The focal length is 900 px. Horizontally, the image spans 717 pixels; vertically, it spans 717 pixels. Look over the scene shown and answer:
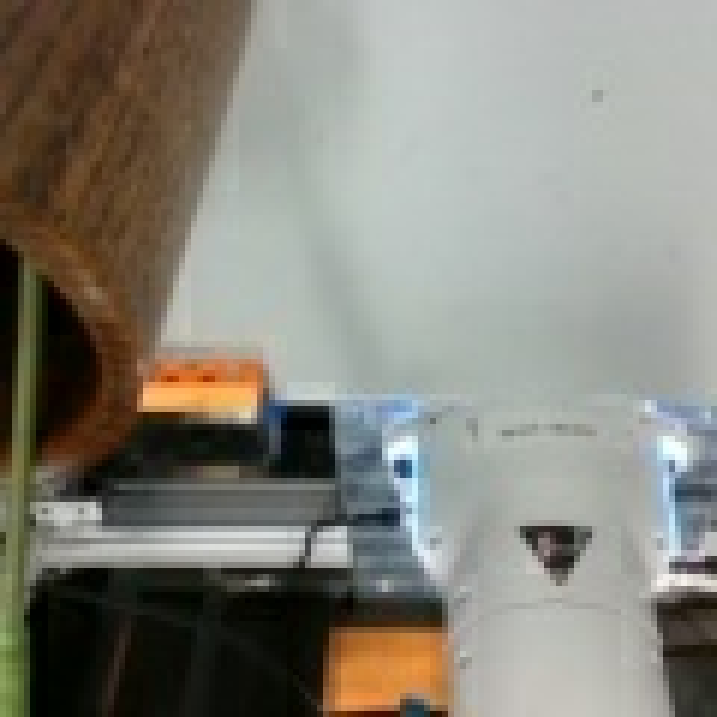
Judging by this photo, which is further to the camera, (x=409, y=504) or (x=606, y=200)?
(x=409, y=504)

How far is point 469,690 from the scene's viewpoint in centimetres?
44.9

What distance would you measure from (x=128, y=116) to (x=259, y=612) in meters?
2.145

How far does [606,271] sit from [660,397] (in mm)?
76

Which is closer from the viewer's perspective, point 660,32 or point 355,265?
point 660,32

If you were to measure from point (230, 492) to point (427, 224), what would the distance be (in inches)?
18.08

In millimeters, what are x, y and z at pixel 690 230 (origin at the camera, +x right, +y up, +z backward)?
(106, 55, -321)

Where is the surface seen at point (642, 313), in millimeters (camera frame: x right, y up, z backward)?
(99, 28, -351)

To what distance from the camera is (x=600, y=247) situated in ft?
1.079

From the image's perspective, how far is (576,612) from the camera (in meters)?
0.438

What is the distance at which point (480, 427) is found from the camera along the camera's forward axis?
20.33 inches

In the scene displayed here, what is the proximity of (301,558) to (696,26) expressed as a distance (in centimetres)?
49.6

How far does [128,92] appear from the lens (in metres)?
0.178

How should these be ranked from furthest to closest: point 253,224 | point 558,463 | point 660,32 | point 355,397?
point 558,463
point 355,397
point 253,224
point 660,32

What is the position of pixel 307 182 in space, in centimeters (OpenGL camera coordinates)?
(-2.8, 7.1, -31.4)

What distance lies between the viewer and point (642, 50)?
0.898ft

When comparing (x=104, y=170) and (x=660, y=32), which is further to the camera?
(x=660, y=32)

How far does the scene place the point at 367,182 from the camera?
0.313 metres

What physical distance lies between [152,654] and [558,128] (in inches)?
80.05

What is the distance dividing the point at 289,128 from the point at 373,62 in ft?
0.120

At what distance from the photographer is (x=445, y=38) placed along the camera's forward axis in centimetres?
27.4

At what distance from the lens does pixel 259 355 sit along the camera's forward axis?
0.380 meters

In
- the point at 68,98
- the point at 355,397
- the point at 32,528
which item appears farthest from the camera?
the point at 32,528
